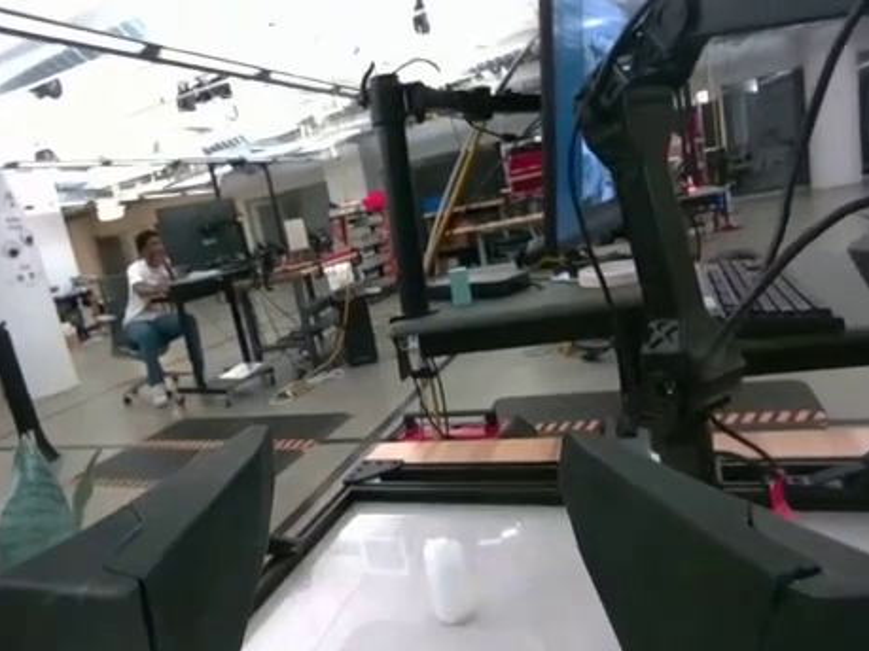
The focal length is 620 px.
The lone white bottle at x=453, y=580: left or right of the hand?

Going by the photo, right.

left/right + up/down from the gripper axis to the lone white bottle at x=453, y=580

Move 5.9 centimetres to the right and 28.5 centimetres down.

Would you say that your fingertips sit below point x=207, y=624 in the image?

No.

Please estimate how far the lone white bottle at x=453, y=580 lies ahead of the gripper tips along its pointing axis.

29.8 centimetres along the approach axis.

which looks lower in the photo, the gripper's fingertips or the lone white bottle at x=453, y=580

In the photo, the lone white bottle at x=453, y=580 appears lower than the gripper's fingertips.

